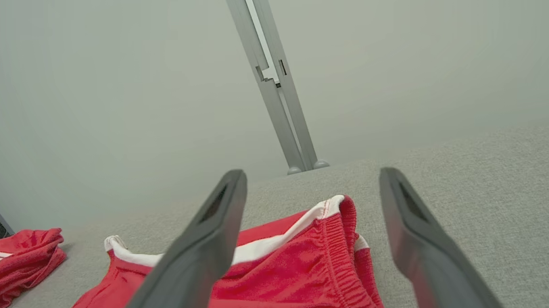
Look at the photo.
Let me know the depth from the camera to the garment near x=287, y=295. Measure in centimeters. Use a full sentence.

The estimated depth of the garment near x=287, y=295 from the camera is 23.6 cm.

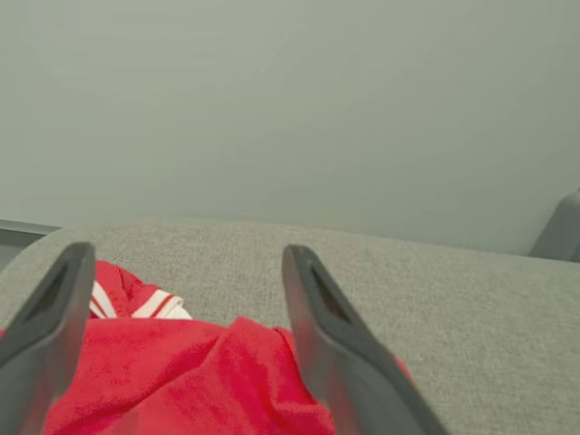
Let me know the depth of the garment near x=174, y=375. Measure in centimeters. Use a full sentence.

The estimated depth of the garment near x=174, y=375 from the camera is 15.0 cm.

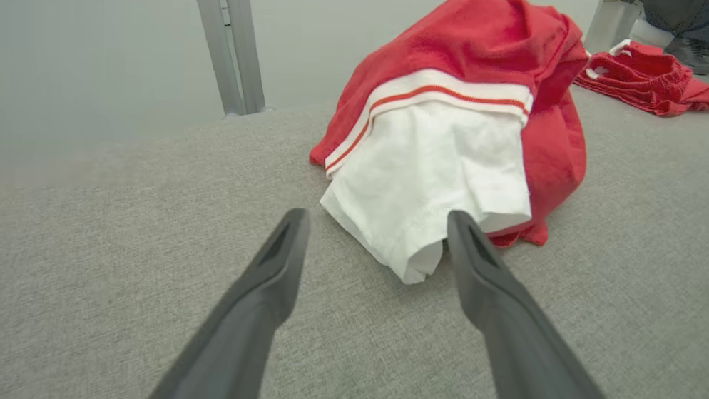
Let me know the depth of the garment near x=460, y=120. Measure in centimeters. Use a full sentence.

The estimated depth of the garment near x=460, y=120 from the camera is 16.0 cm.

